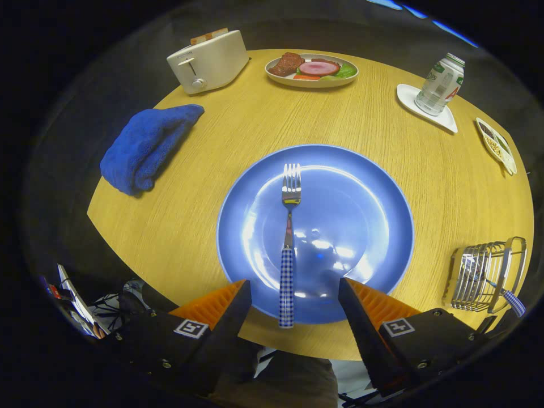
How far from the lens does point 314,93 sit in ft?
0.934

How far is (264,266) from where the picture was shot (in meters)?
0.179

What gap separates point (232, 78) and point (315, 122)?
0.264m

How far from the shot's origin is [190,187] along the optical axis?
0.244 m

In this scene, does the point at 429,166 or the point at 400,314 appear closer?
the point at 400,314

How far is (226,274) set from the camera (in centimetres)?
16.1

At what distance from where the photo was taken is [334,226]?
0.184m

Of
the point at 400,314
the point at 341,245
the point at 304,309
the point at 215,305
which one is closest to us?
the point at 400,314

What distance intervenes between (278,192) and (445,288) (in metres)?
0.260

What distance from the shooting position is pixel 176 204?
9.33 inches

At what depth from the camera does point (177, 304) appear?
18.6 centimetres

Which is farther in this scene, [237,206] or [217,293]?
[237,206]

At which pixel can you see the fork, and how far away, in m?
(287, 249), 0.174 m

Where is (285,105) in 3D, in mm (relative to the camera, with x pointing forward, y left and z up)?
(280, -18, 197)

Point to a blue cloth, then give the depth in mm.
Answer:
[148, 147], 217 mm

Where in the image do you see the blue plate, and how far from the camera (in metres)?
(372, 187), 0.188 metres

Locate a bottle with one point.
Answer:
[440, 84]

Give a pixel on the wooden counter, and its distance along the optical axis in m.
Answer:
(202, 215), 0.222 m

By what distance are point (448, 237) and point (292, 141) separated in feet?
0.860

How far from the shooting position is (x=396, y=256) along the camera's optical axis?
150 mm

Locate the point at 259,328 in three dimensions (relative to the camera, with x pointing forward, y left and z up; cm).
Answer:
(16.3, 2.0, -15.8)

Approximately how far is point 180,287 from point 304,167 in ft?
0.753

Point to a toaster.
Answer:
(208, 59)
